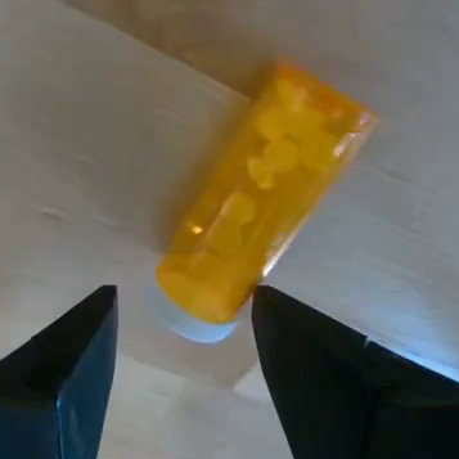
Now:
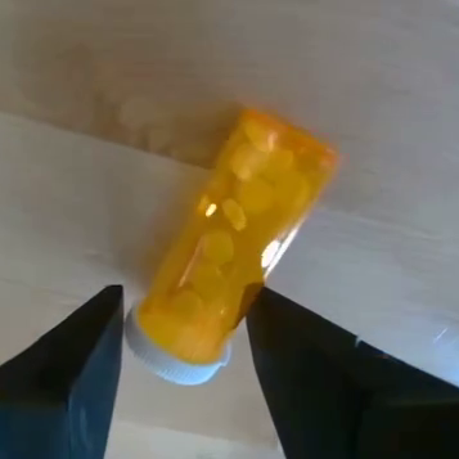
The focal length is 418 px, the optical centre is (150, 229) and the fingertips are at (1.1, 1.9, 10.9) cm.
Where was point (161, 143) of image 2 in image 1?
[177, 42]
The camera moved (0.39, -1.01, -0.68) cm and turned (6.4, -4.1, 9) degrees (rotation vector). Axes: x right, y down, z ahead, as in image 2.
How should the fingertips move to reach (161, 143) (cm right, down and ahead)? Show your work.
In image 1: (177, 42)
Lens distortion: small
With the camera's turn undone = (177, 42) rotated by (-6.4, 4.1, -9) degrees = (180, 91)
Disparity in y = 91 − 143 = -52 px
Pixels from centre = 91 − 229 = -138 px
Depth = (focal length × move down − pixels from centre × move ahead) ÷ disparity = (418 × (-1.01) − (-138) × (-0.68)) ÷ (-52) = (-422.18 − 93.84) ÷ (-52) = -516.02 ÷ (-52) = 9.9 cm
Right of the camera = (x − centre x) × depth ÷ focal length = (161 − 150) × 9.9 ÷ 418 = 0.3 cm
Down from the camera = (y − centre y) × depth ÷ focal length = (143 − 229) × 9.9 ÷ 418 = -2.0 cm
From the fingertips = (right, down, depth) − fingertips = (0.3, -2.0, 9.9) − (1.1, 1.9, 10.9) = (-0.8, -3.9, -1.0) cm
Between the fingers? no
